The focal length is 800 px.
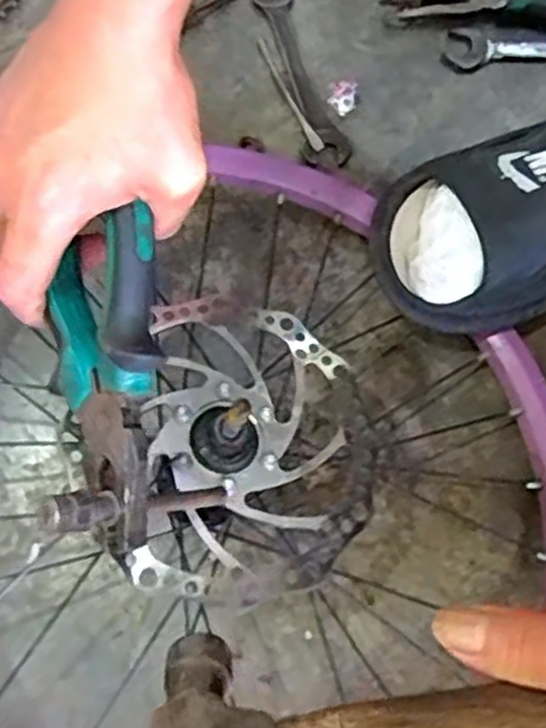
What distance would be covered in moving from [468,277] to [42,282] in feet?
0.816

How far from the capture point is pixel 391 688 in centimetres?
47.5

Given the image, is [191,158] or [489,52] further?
[489,52]

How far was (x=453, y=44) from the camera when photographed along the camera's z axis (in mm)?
576

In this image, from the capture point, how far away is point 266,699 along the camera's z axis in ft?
1.565

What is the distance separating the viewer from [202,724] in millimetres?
265

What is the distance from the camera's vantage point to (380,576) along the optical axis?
0.495 meters

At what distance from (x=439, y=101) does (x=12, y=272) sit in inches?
14.49

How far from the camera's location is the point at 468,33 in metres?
0.574

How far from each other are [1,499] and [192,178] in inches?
10.91

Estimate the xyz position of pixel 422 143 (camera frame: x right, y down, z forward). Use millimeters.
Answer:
(108, -159, 562)

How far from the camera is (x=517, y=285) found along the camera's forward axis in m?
0.464

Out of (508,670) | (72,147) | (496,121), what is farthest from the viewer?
(496,121)

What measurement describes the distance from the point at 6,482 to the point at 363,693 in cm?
24.5

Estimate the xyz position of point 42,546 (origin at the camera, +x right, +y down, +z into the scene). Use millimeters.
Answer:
(-140, 108, 496)

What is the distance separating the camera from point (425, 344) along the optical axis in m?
0.524

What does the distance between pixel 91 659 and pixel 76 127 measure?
317 mm

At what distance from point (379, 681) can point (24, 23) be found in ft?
1.684

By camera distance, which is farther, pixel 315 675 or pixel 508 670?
pixel 315 675

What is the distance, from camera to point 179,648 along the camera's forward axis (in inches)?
11.68

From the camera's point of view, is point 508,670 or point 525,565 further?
point 525,565

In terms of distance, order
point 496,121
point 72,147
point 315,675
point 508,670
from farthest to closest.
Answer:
point 496,121
point 315,675
point 72,147
point 508,670

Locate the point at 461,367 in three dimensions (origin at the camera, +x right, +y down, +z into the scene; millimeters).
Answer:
(121, 1, 520)
